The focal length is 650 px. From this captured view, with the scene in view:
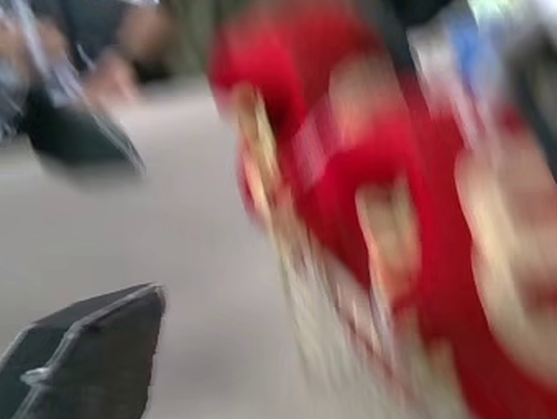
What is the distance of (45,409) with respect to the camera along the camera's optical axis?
0.222ft

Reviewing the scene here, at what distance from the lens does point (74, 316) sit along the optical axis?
0.269 feet

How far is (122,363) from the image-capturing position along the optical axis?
8.7 cm

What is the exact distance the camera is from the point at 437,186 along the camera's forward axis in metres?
0.16

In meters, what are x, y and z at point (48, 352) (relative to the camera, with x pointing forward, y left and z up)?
(0.074, 0.025, -0.016)

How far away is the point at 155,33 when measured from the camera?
0.95 metres

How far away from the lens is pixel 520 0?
191 millimetres

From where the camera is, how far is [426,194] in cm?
15.8

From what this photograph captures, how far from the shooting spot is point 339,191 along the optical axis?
0.17 meters

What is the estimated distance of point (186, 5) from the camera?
925 millimetres
